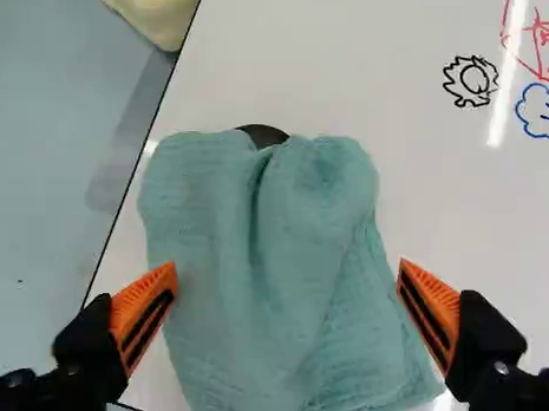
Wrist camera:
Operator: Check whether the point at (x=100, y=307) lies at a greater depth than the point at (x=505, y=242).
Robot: No
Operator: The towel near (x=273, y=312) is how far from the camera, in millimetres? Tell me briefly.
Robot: 167mm, roughly.
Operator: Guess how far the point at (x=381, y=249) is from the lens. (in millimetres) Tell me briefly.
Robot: The depth is 206mm.
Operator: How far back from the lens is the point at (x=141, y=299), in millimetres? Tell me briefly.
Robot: Roughly 143mm.
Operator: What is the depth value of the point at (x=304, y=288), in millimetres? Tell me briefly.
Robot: Estimated at 167mm.
